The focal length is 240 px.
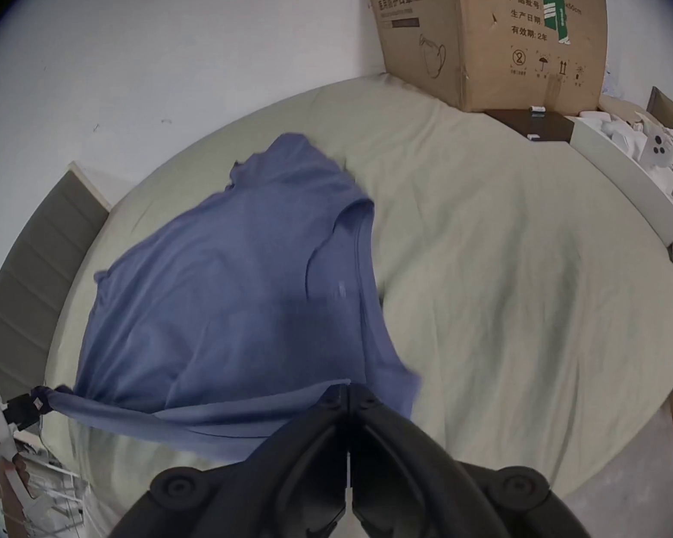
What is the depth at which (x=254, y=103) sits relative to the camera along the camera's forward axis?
32.52 inches

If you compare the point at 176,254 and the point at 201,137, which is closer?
the point at 176,254

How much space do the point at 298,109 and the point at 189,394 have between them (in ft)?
2.497

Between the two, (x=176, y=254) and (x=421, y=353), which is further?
(x=176, y=254)

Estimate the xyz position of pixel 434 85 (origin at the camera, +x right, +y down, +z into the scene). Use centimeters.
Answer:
(24.7, -48.8, 49.7)

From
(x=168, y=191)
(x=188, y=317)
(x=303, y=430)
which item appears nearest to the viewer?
(x=303, y=430)

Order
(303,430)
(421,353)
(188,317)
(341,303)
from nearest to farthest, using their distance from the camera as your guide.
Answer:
(303,430), (421,353), (341,303), (188,317)

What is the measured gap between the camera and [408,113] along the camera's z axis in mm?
451

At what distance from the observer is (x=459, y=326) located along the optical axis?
0.607 ft

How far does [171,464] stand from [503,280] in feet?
1.298

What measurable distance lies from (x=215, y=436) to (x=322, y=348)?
0.429 feet

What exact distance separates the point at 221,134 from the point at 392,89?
61.8cm

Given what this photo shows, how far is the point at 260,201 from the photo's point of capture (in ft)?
1.150

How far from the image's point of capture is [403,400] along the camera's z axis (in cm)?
16.0

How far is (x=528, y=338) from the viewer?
6.27 inches

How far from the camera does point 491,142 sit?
0.327m

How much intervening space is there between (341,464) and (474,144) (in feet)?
1.467

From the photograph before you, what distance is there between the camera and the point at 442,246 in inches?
9.23

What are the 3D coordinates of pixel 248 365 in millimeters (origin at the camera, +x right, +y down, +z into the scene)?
(-86, 91, 214)

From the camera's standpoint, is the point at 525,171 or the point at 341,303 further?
the point at 525,171

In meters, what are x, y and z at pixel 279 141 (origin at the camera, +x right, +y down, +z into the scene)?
(-0.121, -0.270, 0.469)

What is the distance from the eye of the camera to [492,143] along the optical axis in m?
0.325

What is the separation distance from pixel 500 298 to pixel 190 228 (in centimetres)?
44.5
